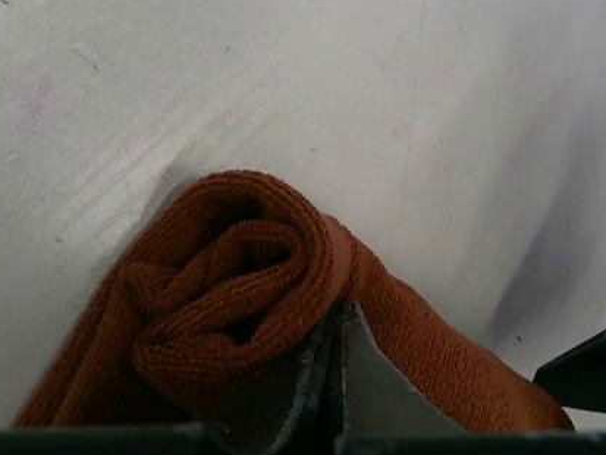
What is the distance between the camera and the point at x=38, y=407?
Looks like 13 cm.
What's the front-to-back distance from the point at x=336, y=427 to the point at x=570, y=87, relative to the camera?
My estimate is 17 cm.
is the camera less than 6 cm away from the point at x=220, y=21
no
For this image, determine the depth of the point at x=53, y=345.
Estimated at 13 cm.
What distance is the point at x=417, y=304 from the camera at?
Looks like 16 cm.
In this picture, how far from the camera is the point at x=121, y=0?
Close to 13 cm.
Please estimate how far the point at x=38, y=407 lies from the point at x=570, y=87.
Looks like 24 cm.
